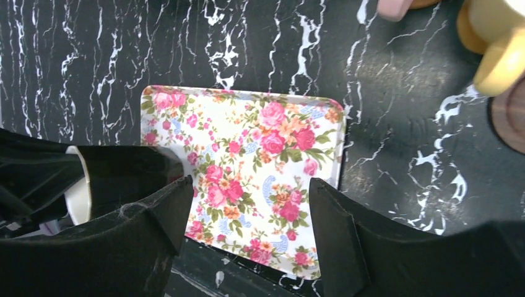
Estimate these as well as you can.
Which side of the frame, right or left, holds the yellow cup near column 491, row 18?
[A] right
[B] left
=> A
To push the yellow cup aside, should the gripper travel along the left or right part of the frame?
[A] right
[B] left
=> A
